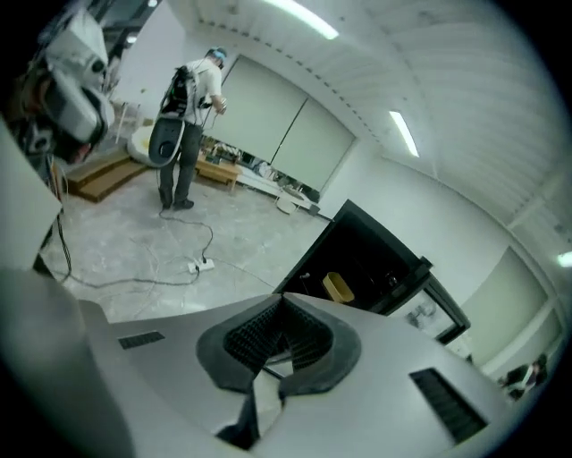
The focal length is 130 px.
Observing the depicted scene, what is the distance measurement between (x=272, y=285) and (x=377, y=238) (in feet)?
3.812

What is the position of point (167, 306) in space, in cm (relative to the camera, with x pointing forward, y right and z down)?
(68.9, -81.6, 55.4)

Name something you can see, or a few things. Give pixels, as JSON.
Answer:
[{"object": "door", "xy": [442, 308]}]

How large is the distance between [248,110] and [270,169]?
57.25 inches

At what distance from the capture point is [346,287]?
0.586m

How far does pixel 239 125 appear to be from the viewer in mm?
2483

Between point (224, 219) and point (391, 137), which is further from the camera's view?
point (391, 137)

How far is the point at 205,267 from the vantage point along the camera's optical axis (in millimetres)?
1093

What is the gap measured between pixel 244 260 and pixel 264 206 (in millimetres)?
1683

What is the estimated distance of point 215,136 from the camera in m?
2.472

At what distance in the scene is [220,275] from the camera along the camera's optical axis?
113.5 cm

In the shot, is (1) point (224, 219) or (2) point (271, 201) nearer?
(1) point (224, 219)

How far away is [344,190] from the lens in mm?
4003

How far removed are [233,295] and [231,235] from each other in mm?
801

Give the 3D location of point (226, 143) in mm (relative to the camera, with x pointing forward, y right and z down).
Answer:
(2645, -1303, -1903)

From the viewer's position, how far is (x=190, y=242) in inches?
48.45

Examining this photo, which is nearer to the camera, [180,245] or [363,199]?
[180,245]

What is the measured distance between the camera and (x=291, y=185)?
3.704 meters
